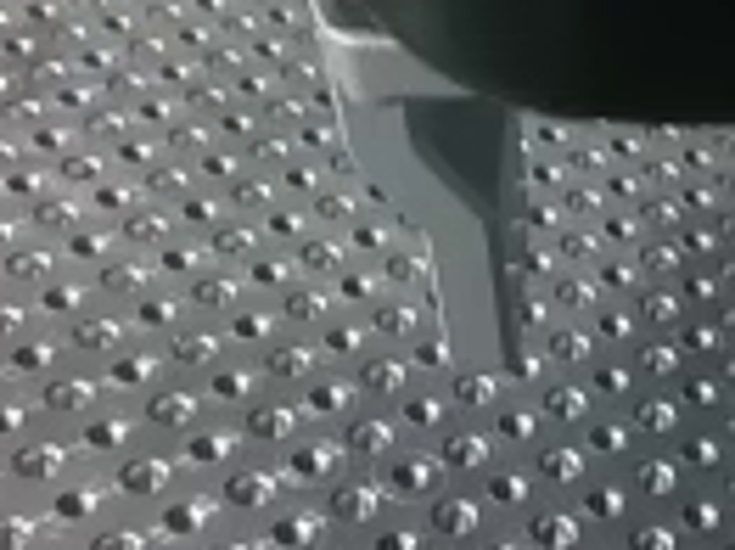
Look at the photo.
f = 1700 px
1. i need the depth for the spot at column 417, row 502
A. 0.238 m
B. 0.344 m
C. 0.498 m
B
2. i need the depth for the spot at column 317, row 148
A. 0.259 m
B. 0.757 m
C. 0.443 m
C
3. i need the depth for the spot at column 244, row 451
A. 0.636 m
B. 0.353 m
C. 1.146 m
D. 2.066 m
B
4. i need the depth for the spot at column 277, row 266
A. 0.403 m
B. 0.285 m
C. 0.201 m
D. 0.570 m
A
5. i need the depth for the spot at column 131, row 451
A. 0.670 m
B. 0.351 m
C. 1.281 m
B
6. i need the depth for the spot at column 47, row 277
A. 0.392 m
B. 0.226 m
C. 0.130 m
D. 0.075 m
A
